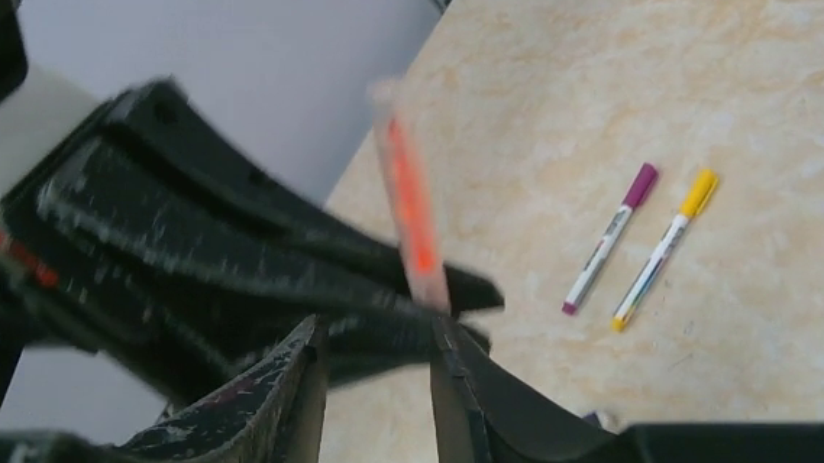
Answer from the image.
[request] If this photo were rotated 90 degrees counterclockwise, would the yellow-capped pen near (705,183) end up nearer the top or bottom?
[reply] Top
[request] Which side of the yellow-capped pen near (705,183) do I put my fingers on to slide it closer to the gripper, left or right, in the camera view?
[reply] Right
